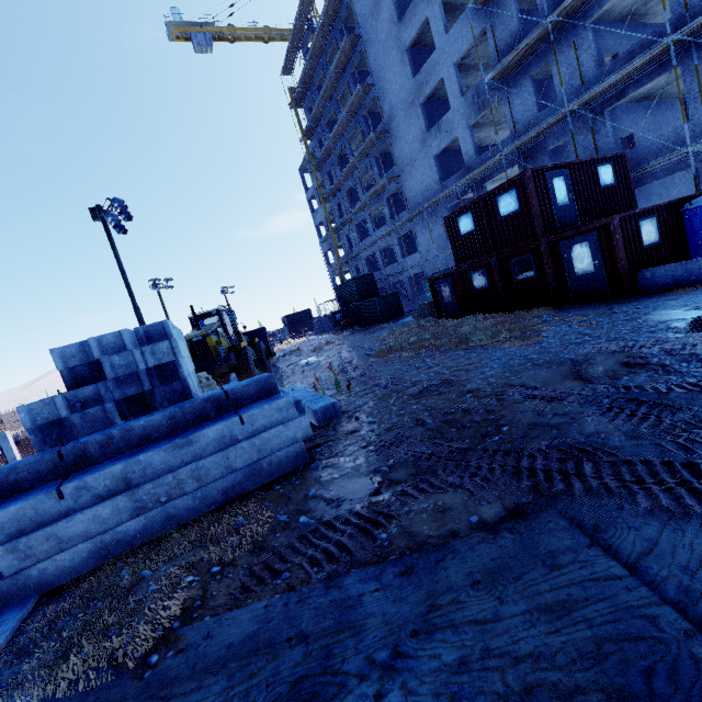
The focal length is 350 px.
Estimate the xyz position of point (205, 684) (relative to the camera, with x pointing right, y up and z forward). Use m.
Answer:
(-1.00, -2.29, 2.41)

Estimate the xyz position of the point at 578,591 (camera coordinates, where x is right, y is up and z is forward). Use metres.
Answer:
(1.49, -1.58, 2.30)

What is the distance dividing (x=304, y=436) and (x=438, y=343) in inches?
301

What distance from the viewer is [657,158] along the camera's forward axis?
1559 cm

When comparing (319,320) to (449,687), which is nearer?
(449,687)

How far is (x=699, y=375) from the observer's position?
16.8ft

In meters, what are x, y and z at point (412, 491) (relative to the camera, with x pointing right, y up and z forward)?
(0.73, -1.66, 4.12)

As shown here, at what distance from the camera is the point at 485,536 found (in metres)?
3.01

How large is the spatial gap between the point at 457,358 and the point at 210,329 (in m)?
11.0

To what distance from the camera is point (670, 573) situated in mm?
2307

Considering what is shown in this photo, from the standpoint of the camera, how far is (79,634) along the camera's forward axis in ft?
11.0

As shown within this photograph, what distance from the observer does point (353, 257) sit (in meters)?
43.8

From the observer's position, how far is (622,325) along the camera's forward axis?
8297mm

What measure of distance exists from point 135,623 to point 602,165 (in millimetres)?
19286

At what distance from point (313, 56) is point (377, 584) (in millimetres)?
46980

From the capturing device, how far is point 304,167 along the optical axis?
52000 mm

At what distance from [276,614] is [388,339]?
17.3 m

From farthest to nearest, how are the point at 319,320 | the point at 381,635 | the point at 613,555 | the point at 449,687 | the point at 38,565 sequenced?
1. the point at 319,320
2. the point at 38,565
3. the point at 613,555
4. the point at 381,635
5. the point at 449,687

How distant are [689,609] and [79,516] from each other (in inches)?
234

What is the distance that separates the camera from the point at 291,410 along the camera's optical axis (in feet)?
19.1

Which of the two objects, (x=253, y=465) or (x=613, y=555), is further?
(x=253, y=465)

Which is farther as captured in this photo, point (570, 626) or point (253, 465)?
point (253, 465)

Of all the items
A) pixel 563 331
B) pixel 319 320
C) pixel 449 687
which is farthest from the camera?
pixel 319 320
